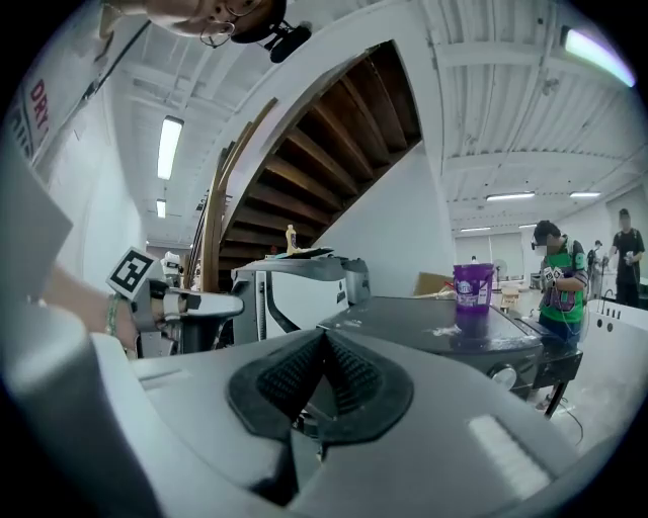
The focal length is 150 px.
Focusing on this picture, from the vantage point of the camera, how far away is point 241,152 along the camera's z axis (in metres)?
1.154

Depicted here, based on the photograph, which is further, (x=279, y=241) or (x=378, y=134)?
(x=279, y=241)

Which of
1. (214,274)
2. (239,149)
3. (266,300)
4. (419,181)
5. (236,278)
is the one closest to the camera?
(266,300)

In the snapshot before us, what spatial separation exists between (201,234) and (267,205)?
111.4 centimetres

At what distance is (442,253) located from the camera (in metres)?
1.400

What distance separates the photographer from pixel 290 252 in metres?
0.977

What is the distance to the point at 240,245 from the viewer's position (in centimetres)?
172.3

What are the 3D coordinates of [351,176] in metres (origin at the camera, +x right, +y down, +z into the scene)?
(0.304, -0.934, 1.700)

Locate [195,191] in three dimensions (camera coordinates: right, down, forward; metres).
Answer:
(-2.499, -1.207, 2.284)

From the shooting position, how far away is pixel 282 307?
0.706 meters

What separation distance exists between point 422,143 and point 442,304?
190.5 cm

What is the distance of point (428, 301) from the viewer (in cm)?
64.4

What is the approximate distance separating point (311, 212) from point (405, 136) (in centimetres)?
152.1

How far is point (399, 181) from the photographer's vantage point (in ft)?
5.345

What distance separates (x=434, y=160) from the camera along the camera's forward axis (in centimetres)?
158.9

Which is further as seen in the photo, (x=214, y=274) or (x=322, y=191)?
(x=322, y=191)

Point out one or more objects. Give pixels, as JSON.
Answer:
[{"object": "purple cup", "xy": [471, 286]}]

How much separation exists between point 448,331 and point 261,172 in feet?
4.536
